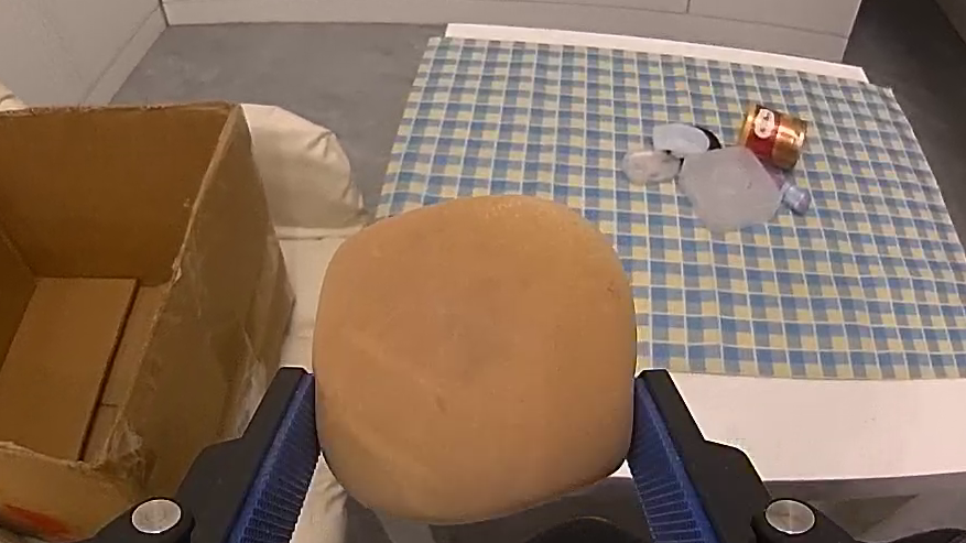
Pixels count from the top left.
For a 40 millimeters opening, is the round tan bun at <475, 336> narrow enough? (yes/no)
no
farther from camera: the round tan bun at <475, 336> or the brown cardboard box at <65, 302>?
brown cardboard box
